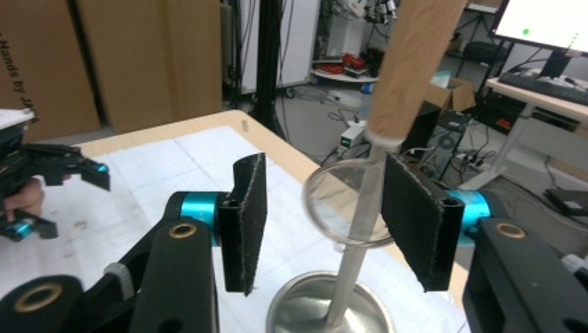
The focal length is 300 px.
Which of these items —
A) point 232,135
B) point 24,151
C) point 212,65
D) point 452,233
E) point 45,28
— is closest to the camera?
point 452,233

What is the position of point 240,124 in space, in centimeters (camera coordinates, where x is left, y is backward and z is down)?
(13.5, -77.0, -10.7)

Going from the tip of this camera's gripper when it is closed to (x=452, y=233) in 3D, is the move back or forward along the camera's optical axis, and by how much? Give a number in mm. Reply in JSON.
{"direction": "back", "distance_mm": 41}

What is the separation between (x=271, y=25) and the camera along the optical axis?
1.352 metres

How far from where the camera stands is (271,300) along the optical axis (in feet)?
1.203

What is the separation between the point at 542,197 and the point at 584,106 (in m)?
0.789

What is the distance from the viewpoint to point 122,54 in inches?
64.24

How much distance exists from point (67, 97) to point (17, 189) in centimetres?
162.9

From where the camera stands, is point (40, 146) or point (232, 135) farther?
point (232, 135)

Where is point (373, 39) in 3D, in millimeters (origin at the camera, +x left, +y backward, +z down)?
(-877, -3289, -1385)

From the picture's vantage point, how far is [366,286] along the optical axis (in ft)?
1.280

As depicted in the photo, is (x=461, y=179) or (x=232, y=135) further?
(x=461, y=179)

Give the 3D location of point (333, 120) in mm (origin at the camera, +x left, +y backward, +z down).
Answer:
(-309, -2337, -356)

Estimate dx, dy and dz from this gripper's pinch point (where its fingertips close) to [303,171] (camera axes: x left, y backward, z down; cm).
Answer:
(-1.0, -49.1, 0.4)

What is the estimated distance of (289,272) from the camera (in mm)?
401

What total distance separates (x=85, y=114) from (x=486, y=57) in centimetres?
294.2

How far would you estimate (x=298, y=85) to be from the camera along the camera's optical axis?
9.361 feet

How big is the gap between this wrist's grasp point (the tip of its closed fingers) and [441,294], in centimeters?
37.7

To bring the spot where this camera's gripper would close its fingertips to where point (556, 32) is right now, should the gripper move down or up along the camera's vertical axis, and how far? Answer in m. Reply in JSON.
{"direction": "up", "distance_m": 0.579}

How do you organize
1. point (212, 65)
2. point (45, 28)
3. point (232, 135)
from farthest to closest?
point (212, 65) → point (45, 28) → point (232, 135)

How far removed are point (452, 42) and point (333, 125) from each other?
4.872ft

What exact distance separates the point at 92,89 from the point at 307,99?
62.08 inches

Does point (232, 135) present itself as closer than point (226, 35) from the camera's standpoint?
Yes

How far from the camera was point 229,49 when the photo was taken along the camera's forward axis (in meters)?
2.130

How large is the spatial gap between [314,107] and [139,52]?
133.1cm

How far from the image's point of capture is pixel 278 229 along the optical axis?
0.464 meters

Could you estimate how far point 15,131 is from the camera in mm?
318
